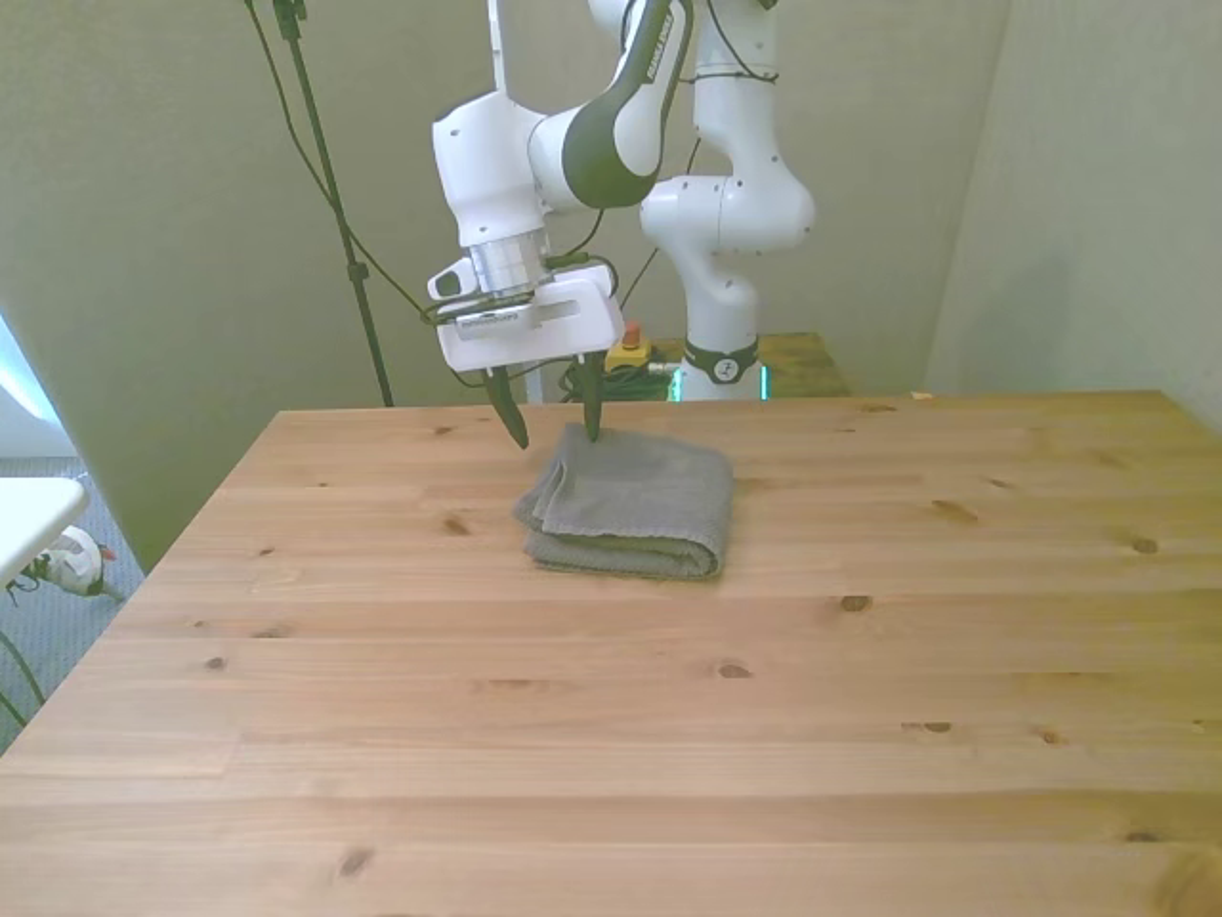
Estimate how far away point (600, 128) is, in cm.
67.1
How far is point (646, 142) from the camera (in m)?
0.69
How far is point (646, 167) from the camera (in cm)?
69.6
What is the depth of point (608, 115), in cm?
67.3
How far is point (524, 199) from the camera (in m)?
0.72
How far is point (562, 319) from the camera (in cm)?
74.8
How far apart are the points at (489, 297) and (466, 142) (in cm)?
14.5
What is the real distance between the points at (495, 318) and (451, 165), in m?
0.15
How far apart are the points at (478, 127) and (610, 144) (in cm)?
12.0
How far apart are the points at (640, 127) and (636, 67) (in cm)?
6.1
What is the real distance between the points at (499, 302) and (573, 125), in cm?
17.9
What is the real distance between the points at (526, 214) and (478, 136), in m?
0.08
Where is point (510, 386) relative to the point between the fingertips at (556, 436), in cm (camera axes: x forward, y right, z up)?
-0.3, -5.0, 5.4
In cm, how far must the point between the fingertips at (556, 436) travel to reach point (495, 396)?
7.9
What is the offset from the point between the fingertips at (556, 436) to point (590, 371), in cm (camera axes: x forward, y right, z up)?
-4.6, 3.9, 6.6
